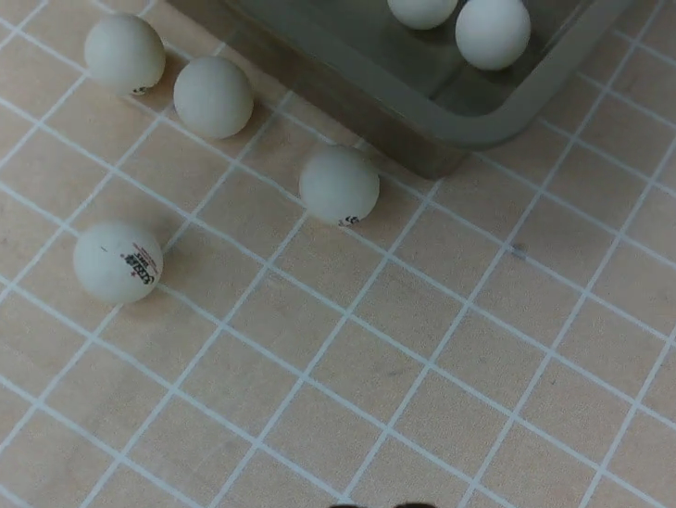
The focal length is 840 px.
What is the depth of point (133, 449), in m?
0.387
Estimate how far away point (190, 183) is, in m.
0.436
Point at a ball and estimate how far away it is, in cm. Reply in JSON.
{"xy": [118, 248], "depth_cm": 37.8}
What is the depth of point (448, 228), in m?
0.439
